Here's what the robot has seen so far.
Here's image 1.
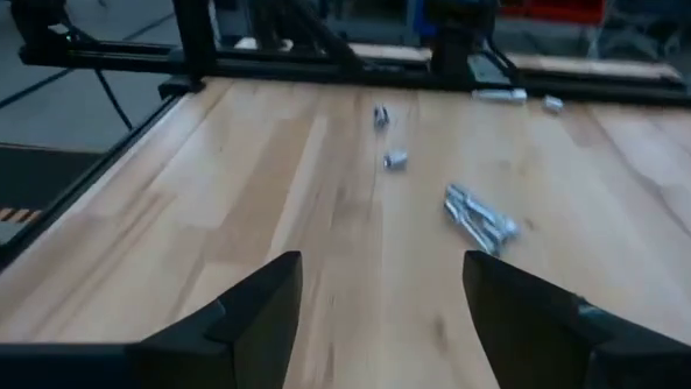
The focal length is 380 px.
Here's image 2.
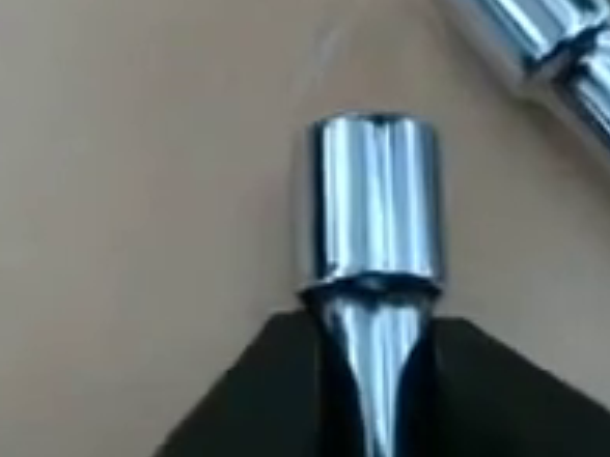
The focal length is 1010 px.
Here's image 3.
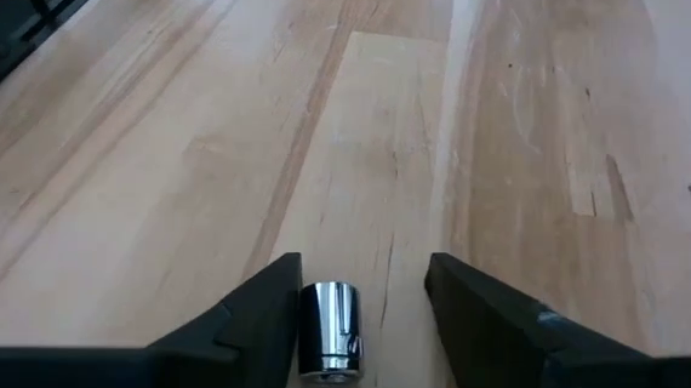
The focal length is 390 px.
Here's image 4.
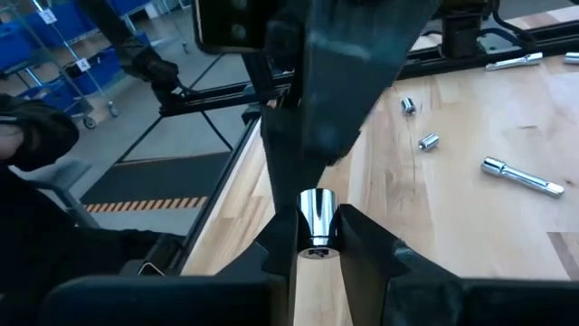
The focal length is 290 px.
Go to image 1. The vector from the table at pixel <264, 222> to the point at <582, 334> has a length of 27.8 cm.
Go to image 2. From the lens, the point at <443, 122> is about 9.2 cm away.
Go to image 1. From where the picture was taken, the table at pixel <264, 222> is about 31.8 cm away.
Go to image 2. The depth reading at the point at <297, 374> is 7.3 cm.
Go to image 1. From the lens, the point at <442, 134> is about 44.4 cm away.
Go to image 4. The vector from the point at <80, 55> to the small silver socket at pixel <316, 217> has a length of 377.7 cm.
